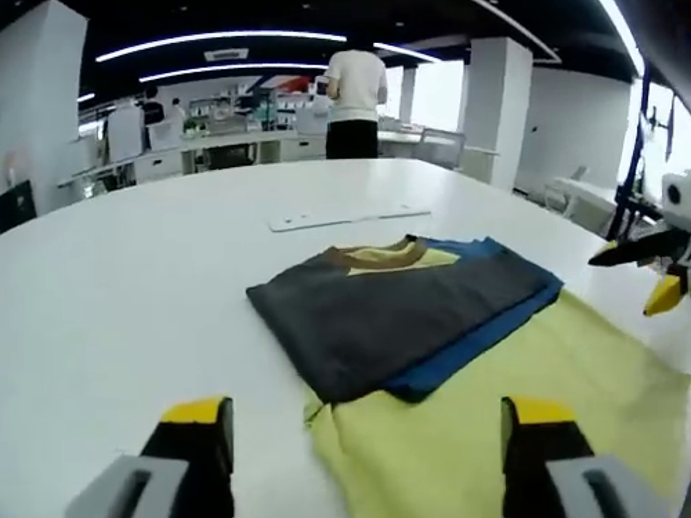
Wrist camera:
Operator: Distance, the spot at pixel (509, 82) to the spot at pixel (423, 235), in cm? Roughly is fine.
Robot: They're about 455 centimetres apart.
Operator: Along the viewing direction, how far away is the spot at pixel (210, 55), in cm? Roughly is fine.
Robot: It's 452 centimetres away.
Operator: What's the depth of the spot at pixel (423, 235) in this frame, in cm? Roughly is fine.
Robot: It's roughly 44 centimetres from the lens.
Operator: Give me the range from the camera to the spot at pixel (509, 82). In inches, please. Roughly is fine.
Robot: Estimated at 130 inches.
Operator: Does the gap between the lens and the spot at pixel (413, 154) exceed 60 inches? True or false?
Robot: True.
